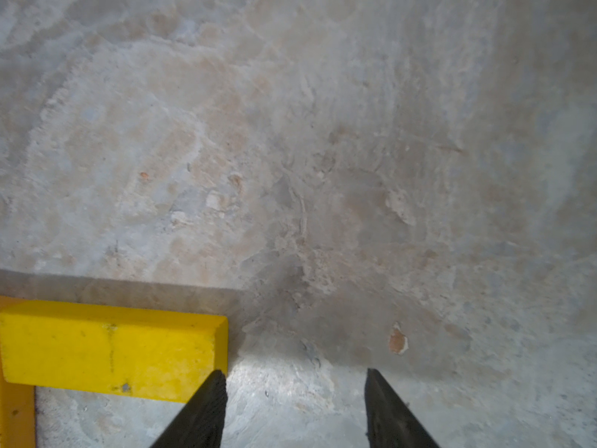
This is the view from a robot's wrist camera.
The straight-line distance between the gripper tips and the yellow block at [131, 352] is 0.065 metres.
